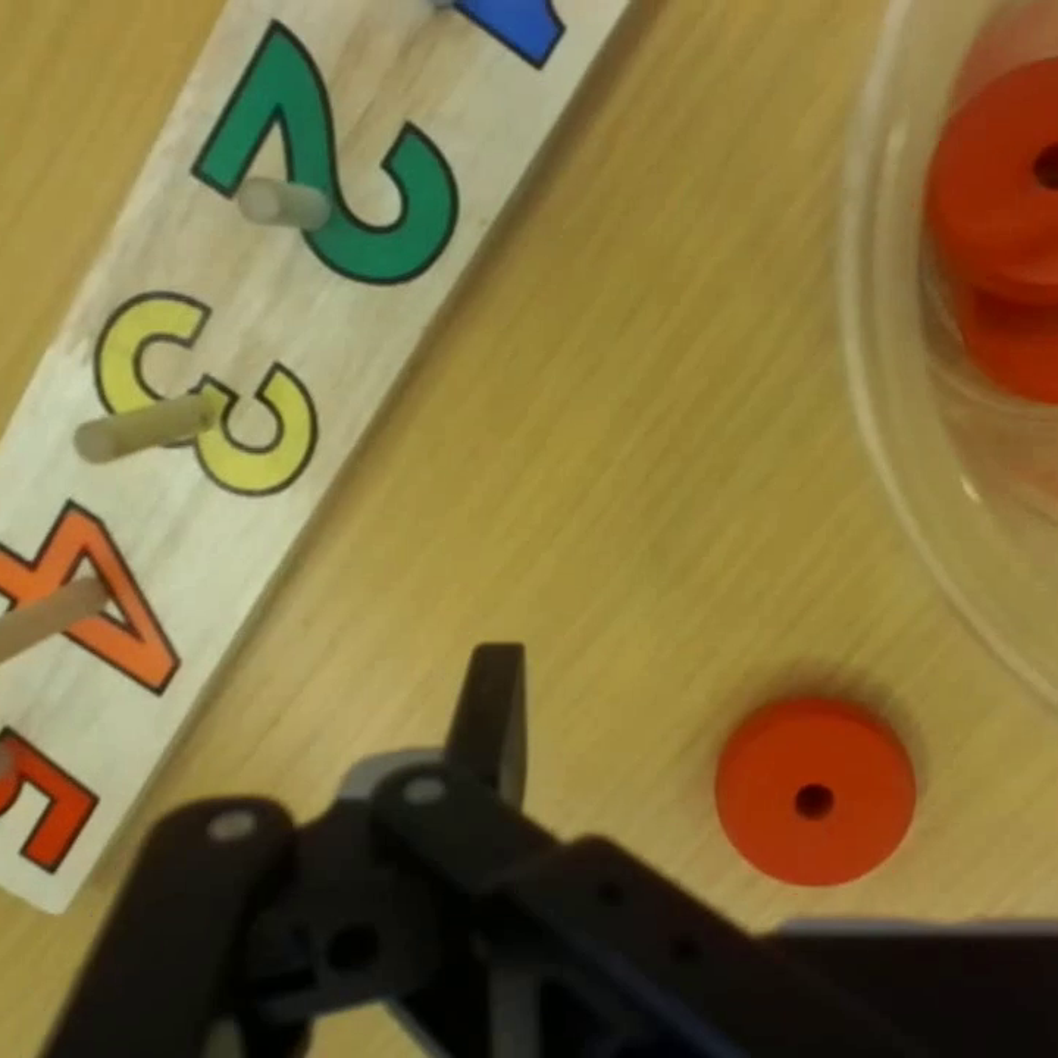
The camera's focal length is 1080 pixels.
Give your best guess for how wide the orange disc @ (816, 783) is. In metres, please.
About 0.037 m
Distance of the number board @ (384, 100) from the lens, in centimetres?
About 17.3 cm
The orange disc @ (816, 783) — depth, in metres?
About 0.200 m
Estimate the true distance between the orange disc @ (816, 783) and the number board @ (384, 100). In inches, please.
About 5.5 in
